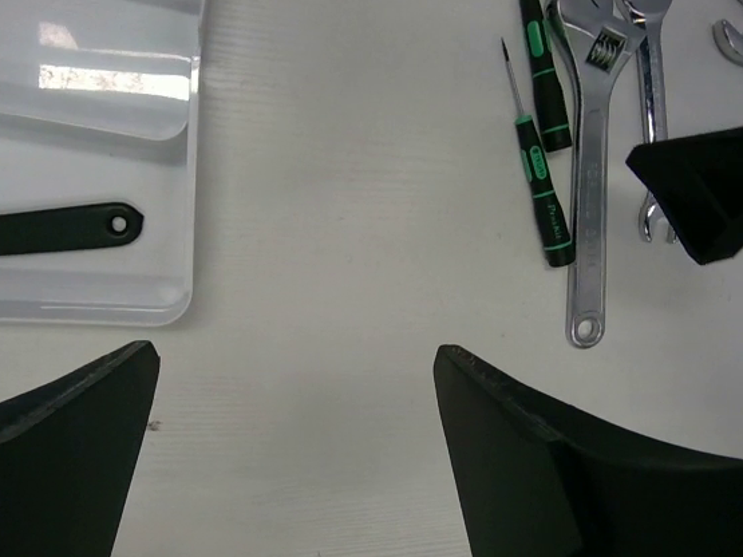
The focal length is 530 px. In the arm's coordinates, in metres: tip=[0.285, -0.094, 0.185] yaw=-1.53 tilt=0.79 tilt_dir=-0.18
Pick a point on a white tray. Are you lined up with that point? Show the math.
White tray: at (44, 79)
Where the gripper would land, going straight down: (245, 290)
Gap right in the image: about -0.104 m
Gap up in the image: about 0.114 m
Image right, in the arm's axes = (cos(yaw), sin(yaw)) = (cos(-1.53), sin(-1.53)) = (0.041, -0.999)
Image up, in the arm's axes = (-sin(yaw), cos(yaw)) = (0.999, 0.041)
Move = gap right * image right + gap up * image up = -0.104 * (0.041, -0.999) + 0.114 * (0.999, 0.041) = (0.110, 0.109) m
New position = tip + move = (0.285, -0.094) + (0.110, 0.109) = (0.395, 0.015) m
Length of the move = sqrt(0.110^2 + 0.109^2) = 0.155 m
Lined up (within 0.02 m)? 0.155 >= 0.02, so no
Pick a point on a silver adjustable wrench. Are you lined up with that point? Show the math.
Silver adjustable wrench: at (597, 42)
Where the gripper would land, going straight down: (245, 290)
Gap right in the image: about 0.216 m
Gap up in the image: about 0.151 m
Image right, in the arm's axes = (cos(yaw), sin(yaw)) = (cos(-1.53), sin(-1.53)) = (0.041, -0.999)
Image up, in the arm's axes = (-sin(yaw), cos(yaw)) = (0.999, 0.041)
Move = gap right * image right + gap up * image up = 0.216 * (0.041, -0.999) + 0.151 * (0.999, 0.041) = (0.160, -0.210) m
New position = tip + move = (0.285, -0.094) + (0.160, -0.210) = (0.445, -0.304) m
Length of the move = sqrt(0.160^2 + (-0.210)^2) = 0.264 m
Lined up (within 0.02 m)? 0.264 >= 0.02, so no
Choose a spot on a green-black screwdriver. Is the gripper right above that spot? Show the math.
Green-black screwdriver: at (558, 247)
Where the gripper would land, going straight down: (245, 290)
Gap right in the image: about 0.197 m
Gap up in the image: about 0.025 m
Image right, in the arm's axes = (cos(yaw), sin(yaw)) = (cos(-1.53), sin(-1.53)) = (0.041, -0.999)
Image up, in the arm's axes = (-sin(yaw), cos(yaw)) = (0.999, 0.041)
Move = gap right * image right + gap up * image up = 0.197 * (0.041, -0.999) + 0.025 * (0.999, 0.041) = (0.033, -0.196) m
New position = tip + move = (0.285, -0.094) + (0.033, -0.196) = (0.318, -0.290) m
Length of the move = sqrt(0.033^2 + (-0.196)^2) = 0.199 m
Lined up (within 0.02 m)? 0.199 >= 0.02, so no
